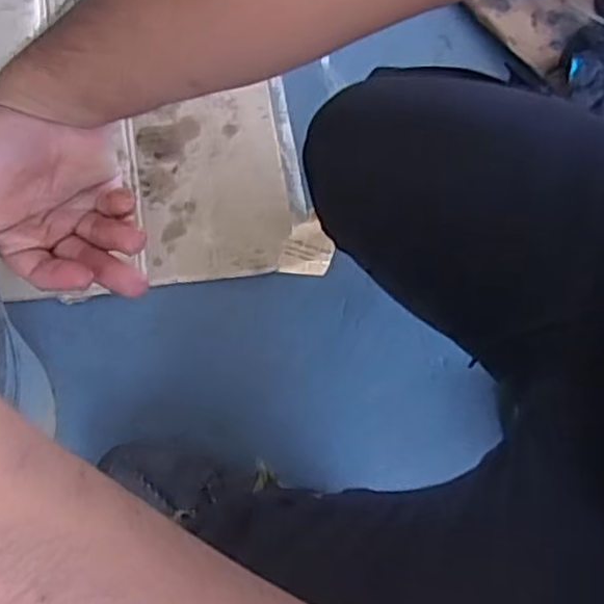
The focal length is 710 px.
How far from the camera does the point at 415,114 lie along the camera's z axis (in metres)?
0.605

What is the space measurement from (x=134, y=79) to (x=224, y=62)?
5.3cm

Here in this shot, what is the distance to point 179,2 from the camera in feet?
0.954

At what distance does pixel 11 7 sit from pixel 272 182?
0.392 m

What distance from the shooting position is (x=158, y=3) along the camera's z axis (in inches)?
11.75

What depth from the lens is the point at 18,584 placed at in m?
0.134

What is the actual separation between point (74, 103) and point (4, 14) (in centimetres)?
56.8

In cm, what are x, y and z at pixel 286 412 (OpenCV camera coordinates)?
(-2.2, 11.7, 76.7)

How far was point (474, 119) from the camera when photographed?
599 millimetres

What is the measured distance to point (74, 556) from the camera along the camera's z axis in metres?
0.141

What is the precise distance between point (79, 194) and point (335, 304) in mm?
423

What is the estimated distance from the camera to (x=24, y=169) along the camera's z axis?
37.3cm

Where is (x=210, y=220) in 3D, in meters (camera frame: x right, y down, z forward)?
(-0.107, -0.092, 0.793)

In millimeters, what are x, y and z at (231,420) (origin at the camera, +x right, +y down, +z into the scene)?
(-79, 125, 751)

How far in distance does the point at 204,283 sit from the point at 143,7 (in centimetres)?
49.0

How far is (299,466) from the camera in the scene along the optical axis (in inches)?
29.44

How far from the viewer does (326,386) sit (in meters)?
0.782
